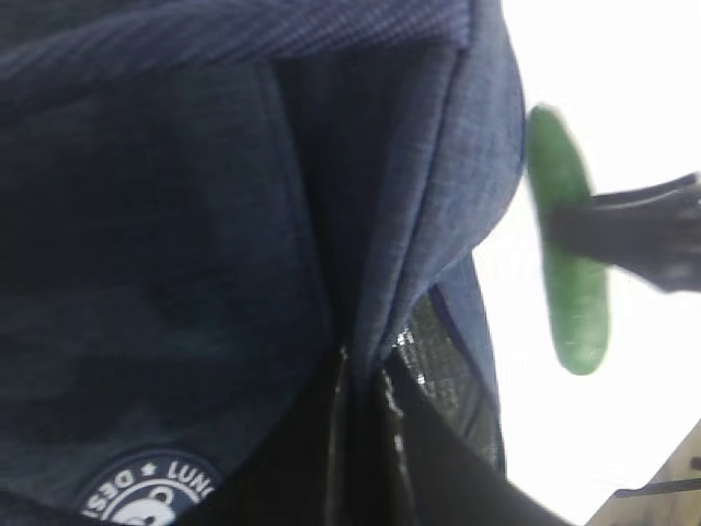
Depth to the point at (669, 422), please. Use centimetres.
54.5 centimeters.
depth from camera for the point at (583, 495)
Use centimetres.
45.9 centimeters.
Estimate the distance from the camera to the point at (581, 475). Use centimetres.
45.8 centimeters.
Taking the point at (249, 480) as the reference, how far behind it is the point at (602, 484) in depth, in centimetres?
40.6 centimeters.
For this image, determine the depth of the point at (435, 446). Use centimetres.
7.9 centimeters.
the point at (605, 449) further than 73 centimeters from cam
No.
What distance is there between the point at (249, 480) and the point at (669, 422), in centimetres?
59.8 centimeters.
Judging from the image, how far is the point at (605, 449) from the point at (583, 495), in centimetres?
4.6 centimeters.
